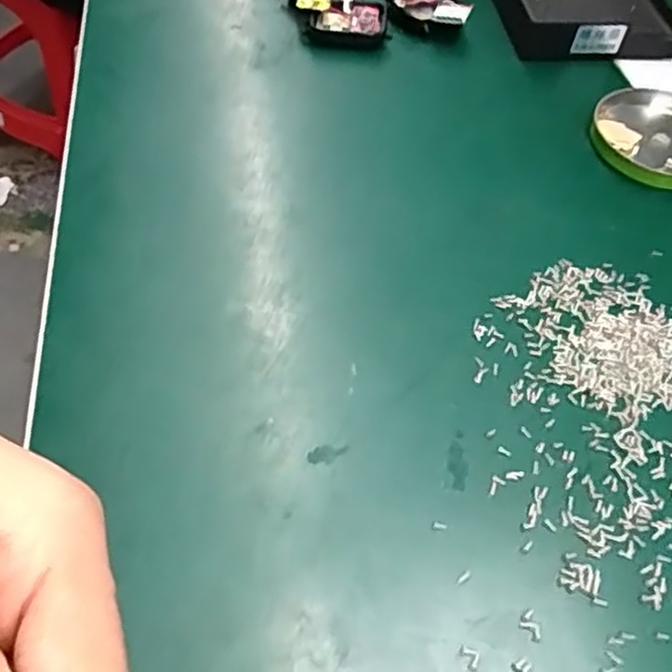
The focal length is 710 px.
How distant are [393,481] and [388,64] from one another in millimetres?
241

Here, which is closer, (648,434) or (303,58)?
(648,434)

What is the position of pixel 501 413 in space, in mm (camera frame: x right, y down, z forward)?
(58, 27, 262)

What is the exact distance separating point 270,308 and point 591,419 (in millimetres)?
320

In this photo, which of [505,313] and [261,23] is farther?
[261,23]

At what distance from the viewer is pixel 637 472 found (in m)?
0.255

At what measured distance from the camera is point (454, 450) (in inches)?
10.00

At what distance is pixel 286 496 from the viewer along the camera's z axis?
0.790ft

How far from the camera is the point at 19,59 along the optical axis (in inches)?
62.10

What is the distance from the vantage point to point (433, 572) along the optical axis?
0.229 metres

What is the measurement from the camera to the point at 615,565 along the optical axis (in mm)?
237

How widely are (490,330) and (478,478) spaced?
0.060 m

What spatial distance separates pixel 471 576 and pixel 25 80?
1.731m

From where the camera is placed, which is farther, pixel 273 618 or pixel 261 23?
pixel 261 23

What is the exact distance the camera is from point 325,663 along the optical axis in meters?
0.214

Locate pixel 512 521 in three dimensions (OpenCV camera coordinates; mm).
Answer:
(56, 59, 241)

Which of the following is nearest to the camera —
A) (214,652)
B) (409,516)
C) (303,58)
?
(214,652)

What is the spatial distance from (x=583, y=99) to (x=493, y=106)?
1.79 inches

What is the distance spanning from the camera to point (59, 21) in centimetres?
97.7

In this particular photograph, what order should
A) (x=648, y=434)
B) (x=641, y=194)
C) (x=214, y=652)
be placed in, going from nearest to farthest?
1. (x=214, y=652)
2. (x=648, y=434)
3. (x=641, y=194)

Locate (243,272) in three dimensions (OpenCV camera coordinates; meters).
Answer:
(-0.070, -0.049, 0.538)

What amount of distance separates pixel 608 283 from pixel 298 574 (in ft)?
0.562

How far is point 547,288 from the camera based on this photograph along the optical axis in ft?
0.969
